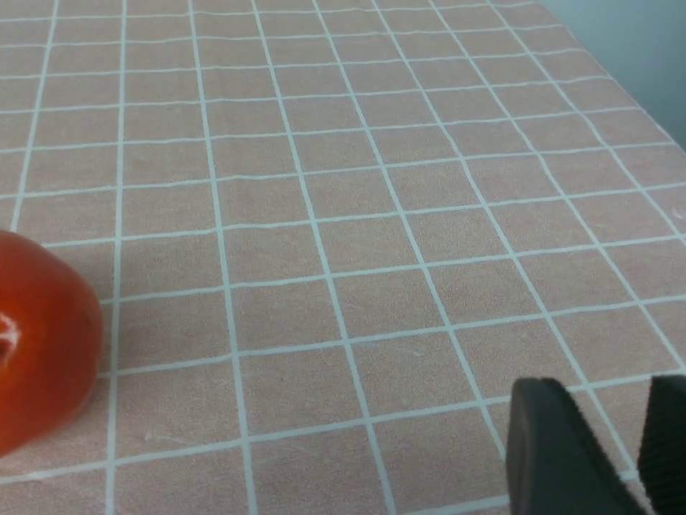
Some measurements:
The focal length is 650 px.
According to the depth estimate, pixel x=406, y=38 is 46.9cm from the camera.
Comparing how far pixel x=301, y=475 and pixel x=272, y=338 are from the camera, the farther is pixel x=272, y=338.
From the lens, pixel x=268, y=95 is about 40.8cm away.
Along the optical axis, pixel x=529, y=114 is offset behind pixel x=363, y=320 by 12.9cm.
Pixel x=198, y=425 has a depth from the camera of 24.4cm.
